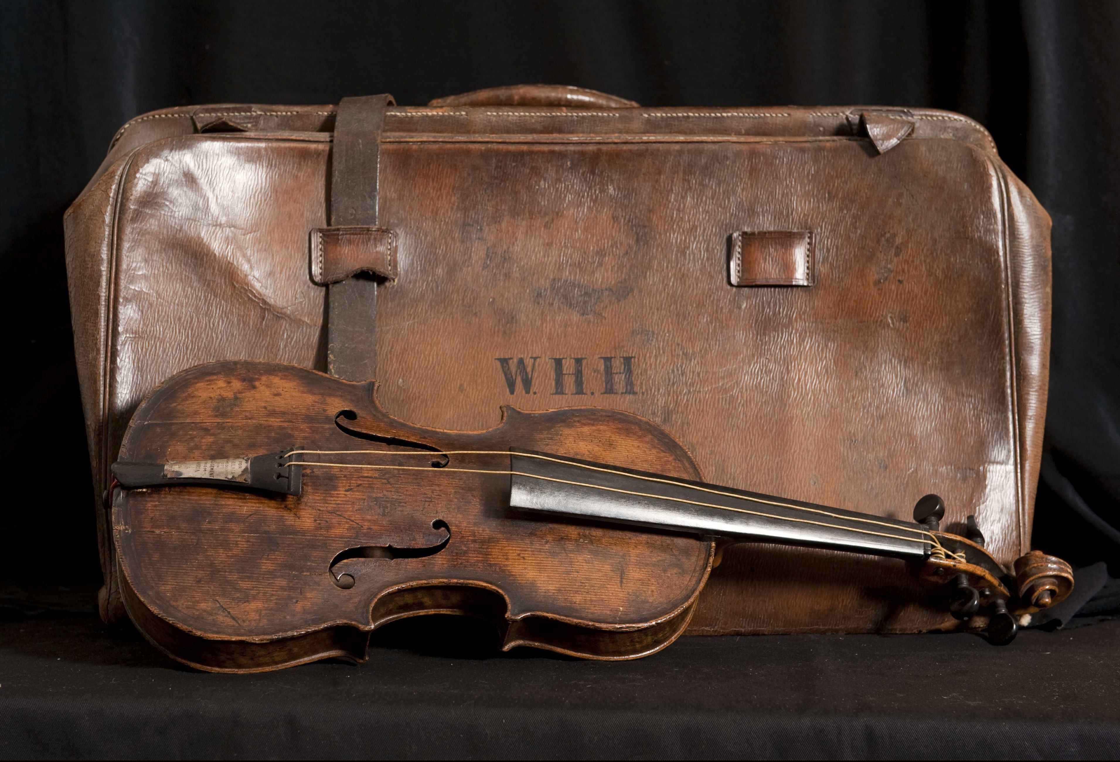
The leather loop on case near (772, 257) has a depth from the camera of 94 centimetres.
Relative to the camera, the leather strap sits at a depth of 94 centimetres.
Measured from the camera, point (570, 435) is 86 centimetres away.
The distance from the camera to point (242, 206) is 94 centimetres.
